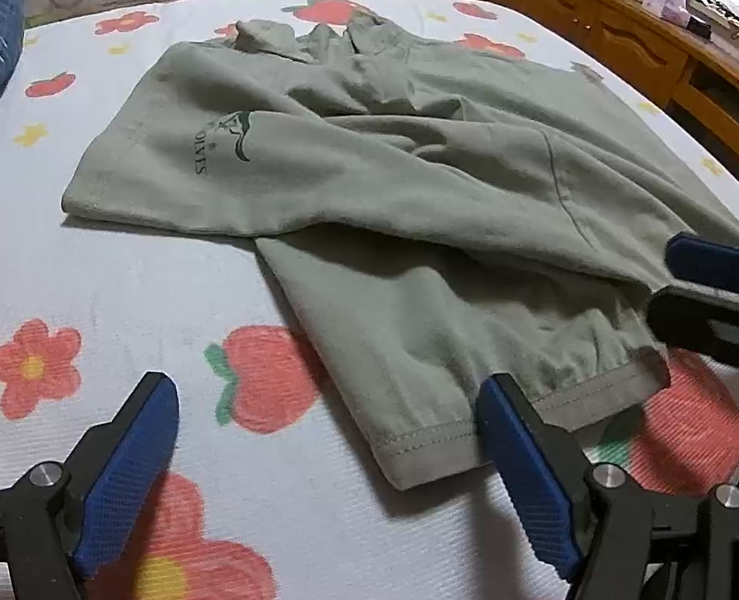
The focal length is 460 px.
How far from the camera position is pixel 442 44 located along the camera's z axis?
29.6 centimetres

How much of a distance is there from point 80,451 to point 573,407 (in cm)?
13.1

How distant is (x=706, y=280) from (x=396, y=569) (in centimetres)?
14.2

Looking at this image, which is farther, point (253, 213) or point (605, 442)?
point (253, 213)

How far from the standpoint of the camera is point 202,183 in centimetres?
16.6

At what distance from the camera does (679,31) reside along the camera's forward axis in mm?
994

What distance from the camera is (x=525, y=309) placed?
15.4 centimetres

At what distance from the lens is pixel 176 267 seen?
0.481 feet

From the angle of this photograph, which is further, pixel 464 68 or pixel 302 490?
pixel 464 68

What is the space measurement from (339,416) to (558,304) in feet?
0.28

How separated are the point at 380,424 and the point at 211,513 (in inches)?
1.91

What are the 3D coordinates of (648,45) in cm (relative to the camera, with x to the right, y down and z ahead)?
(83.5, -71.0, 102.9)

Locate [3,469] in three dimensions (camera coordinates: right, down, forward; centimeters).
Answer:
(-9.7, 4.9, 9.2)

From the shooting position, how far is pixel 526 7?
136.5 cm

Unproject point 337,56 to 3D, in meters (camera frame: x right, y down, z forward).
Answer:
(-0.017, -0.144, 0.249)

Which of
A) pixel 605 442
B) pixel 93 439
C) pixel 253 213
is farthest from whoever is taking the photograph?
pixel 253 213

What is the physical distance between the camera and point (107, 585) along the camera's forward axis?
8.3 cm

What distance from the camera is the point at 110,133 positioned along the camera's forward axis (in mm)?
173

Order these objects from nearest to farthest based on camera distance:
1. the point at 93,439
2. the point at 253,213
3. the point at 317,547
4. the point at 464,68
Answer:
the point at 93,439 < the point at 317,547 < the point at 253,213 < the point at 464,68

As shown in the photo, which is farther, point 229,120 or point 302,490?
point 229,120

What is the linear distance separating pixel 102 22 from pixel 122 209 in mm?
259

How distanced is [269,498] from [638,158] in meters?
0.24

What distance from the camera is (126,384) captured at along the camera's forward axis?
0.12m
